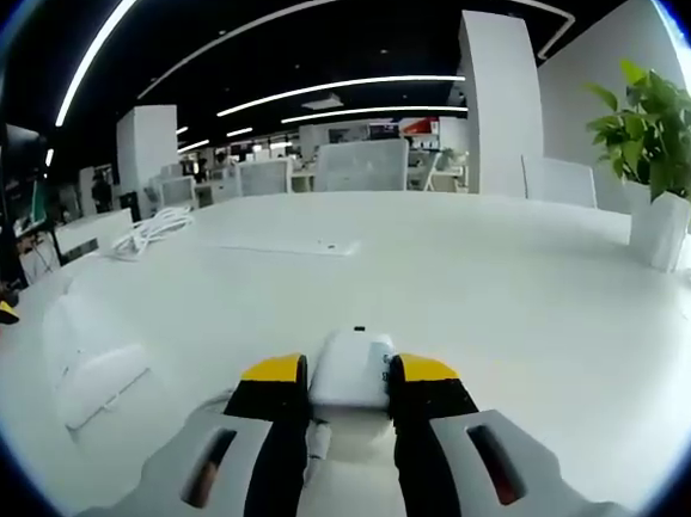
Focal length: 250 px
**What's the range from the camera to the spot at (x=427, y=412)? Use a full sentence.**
The range from the camera to the spot at (x=427, y=412) is 6.8 centimeters.

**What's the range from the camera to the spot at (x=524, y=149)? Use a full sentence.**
The range from the camera to the spot at (x=524, y=149) is 211.3 centimeters.

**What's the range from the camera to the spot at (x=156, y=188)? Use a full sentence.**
The range from the camera to the spot at (x=156, y=188) is 310.6 centimeters.

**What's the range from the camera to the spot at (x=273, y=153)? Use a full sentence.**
The range from the camera to the spot at (x=273, y=153) is 480.4 centimeters.

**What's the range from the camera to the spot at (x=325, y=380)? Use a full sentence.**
The range from the camera to the spot at (x=325, y=380) is 9.5 centimeters.

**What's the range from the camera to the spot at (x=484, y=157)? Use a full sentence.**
The range from the camera to the spot at (x=484, y=157) is 231.0 centimeters.

